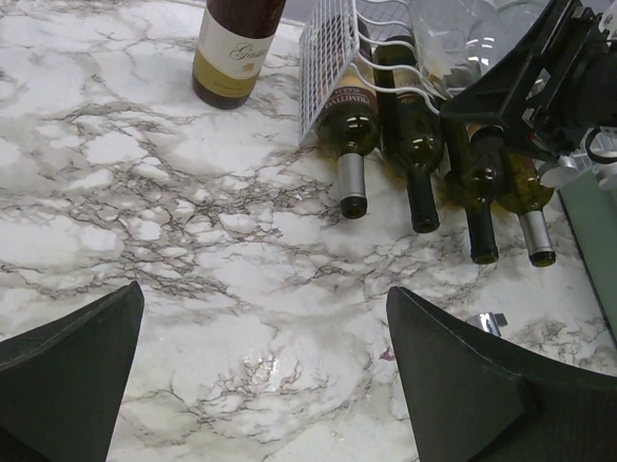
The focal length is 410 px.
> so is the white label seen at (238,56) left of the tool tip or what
Yes
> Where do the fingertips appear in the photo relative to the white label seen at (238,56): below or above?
Below
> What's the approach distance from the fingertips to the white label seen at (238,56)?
34.0 cm
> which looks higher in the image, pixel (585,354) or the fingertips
The fingertips
